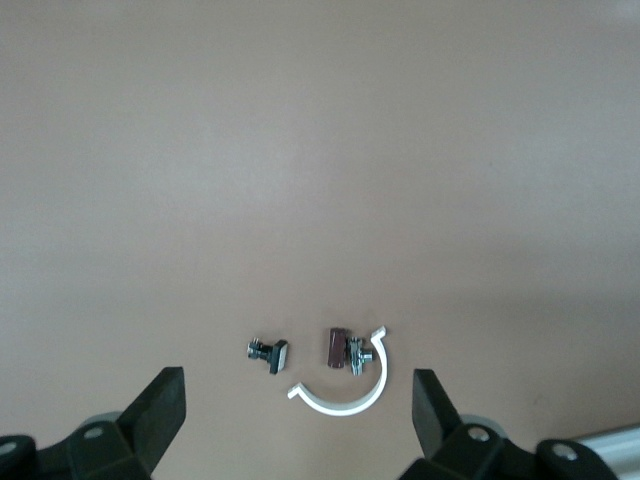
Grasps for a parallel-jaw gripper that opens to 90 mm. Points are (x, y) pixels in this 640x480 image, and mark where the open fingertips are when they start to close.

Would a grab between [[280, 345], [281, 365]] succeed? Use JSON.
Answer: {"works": false, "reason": "too_narrow"}

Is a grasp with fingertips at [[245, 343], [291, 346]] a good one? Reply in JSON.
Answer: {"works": true}

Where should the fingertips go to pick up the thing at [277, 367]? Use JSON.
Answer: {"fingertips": [[247, 342], [288, 364]]}

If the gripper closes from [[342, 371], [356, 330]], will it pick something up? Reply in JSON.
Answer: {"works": true}

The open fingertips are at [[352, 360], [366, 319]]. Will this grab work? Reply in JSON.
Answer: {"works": false, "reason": "finger_hits_object"}

